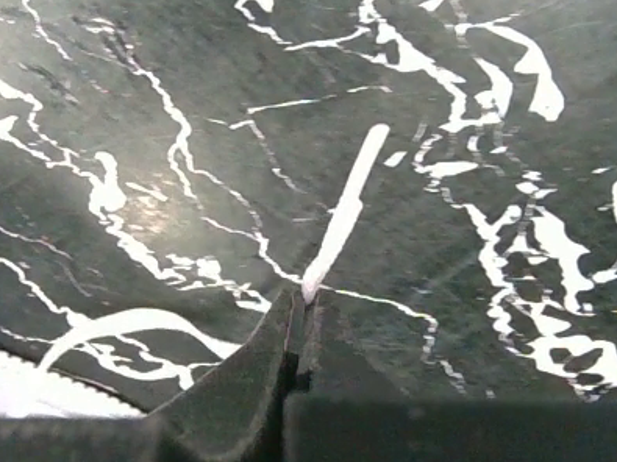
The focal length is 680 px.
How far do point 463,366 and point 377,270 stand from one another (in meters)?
0.059

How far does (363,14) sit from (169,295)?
115 mm

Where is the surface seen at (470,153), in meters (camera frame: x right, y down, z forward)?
(0.047, -0.022, 0.194)

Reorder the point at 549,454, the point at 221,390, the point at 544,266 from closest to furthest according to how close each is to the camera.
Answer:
the point at 549,454 < the point at 221,390 < the point at 544,266

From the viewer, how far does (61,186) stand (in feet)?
0.670

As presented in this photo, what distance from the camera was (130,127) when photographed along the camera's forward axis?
191 mm

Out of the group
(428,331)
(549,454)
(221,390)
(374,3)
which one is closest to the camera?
(549,454)

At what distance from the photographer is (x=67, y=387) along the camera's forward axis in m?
0.261

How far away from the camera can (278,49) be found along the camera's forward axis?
0.176m

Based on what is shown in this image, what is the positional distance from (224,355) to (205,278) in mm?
38

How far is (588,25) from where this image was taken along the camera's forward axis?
170 millimetres

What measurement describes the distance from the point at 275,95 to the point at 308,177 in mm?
28

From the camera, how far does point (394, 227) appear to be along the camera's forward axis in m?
0.211

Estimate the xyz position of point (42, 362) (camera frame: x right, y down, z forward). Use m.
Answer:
(-0.097, 0.048, 0.253)

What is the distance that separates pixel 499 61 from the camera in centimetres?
17.6

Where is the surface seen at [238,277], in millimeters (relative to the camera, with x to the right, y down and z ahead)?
(-23, 15, 225)

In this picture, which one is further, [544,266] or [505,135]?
[544,266]

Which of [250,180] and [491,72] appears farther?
[250,180]

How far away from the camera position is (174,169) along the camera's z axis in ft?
0.655

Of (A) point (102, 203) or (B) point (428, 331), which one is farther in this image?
(B) point (428, 331)

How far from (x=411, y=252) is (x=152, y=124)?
0.089 metres

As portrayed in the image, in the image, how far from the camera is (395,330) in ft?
0.787

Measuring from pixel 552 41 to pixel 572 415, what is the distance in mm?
160
